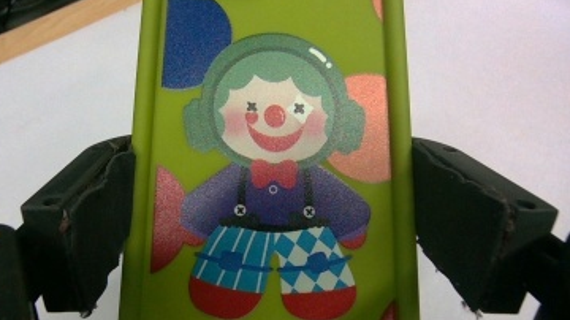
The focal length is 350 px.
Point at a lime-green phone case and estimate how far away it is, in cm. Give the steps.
Position in the image: (269, 252)
Endpoints: (133, 145), (409, 145)
Size in pixels = 409 − 133 = 276 px
Physical size ≈ 6.6 cm
Depth = focal length × physical size / size in pixels = 350 × 6.6 / 276 = 8.4 cm
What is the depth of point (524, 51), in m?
0.266
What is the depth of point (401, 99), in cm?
8.4
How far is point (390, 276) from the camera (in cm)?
7.8
